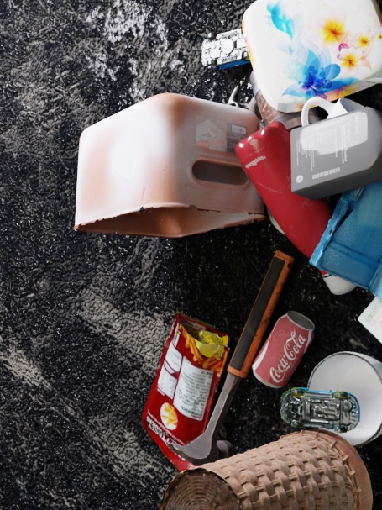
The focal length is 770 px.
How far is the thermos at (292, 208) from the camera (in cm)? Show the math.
Opposite edges: (257, 130), (345, 293)
Real span parallel to the image plane ~ 23.9 cm
Span in pixels = sqrt((345 - 257)**2 + (293 - 130)**2) = 185 px
Depth = focal length * real span / span in pixels = 770 * 23.9 / 185 = 99.5 cm
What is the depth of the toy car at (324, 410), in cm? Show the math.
Opposite edges: (280, 406), (360, 413)
Real span parallel to the image plane ~ 9.7 cm
Span in pixels = sqrt((360 - 280)**2 + (413 - 406)**2) = 80 px
Depth = focal length * real span / span in pixels = 770 * 9.7 / 80 = 93.4 cm
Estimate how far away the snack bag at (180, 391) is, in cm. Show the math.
Opposite edges: (208, 324), (166, 457)
Real span parallel to the image plane ~ 20.4 cm
Span in pixels = sqrt((208 - 166)**2 + (457 - 324)**2) = 139 px
Depth = focal length * real span / span in pixels = 770 * 20.4 / 139 = 113.0 cm
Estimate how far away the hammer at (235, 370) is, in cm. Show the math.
Opposite edges: (293, 260), (186, 460)
Real span parallel to the image plane ~ 31.2 cm
Span in pixels = sqrt((293 - 186)**2 + (460 - 260)**2) = 227 px
Depth = focal length * real span / span in pixels = 770 * 31.2 / 227 = 105.8 cm
